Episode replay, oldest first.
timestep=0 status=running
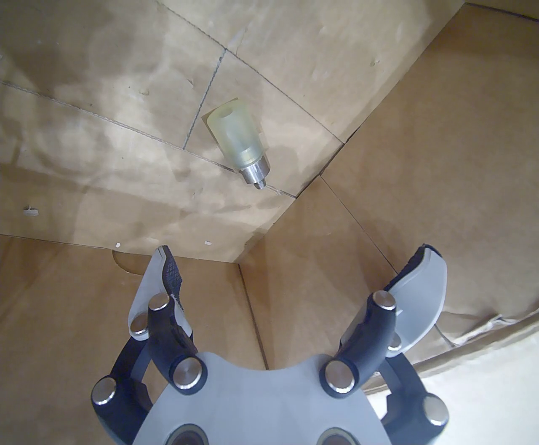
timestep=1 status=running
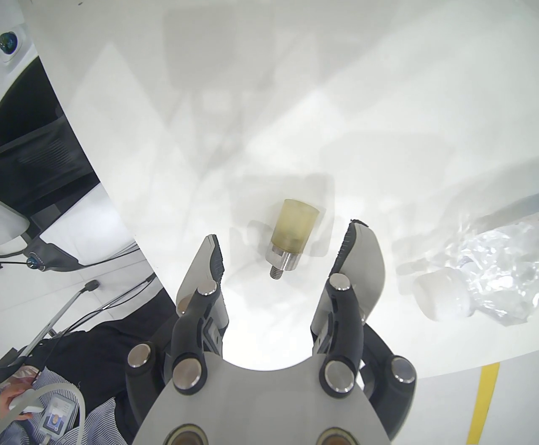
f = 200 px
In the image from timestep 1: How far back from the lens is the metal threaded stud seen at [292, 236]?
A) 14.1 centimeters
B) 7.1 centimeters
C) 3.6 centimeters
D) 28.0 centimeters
A

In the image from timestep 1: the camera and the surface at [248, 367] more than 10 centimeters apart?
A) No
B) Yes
B

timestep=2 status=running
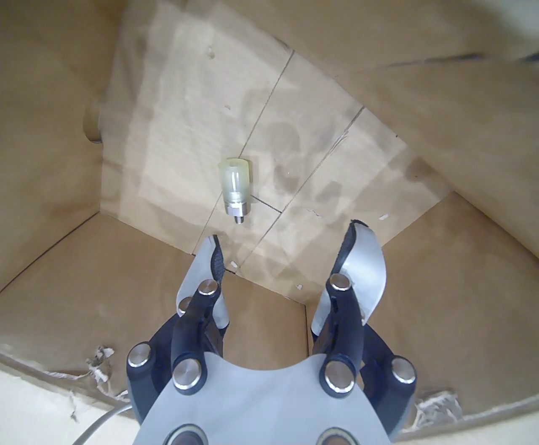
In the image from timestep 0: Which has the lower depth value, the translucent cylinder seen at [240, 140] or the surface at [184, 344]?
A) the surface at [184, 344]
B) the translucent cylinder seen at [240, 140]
A

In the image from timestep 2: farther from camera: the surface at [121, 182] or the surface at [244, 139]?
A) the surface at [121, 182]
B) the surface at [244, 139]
A

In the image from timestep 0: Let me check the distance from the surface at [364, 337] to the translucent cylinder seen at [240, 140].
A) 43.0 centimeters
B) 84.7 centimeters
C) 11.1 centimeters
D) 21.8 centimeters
C

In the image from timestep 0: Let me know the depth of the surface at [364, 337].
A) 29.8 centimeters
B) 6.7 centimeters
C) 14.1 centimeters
B

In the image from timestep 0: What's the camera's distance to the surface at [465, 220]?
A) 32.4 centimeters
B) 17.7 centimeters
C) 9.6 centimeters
C

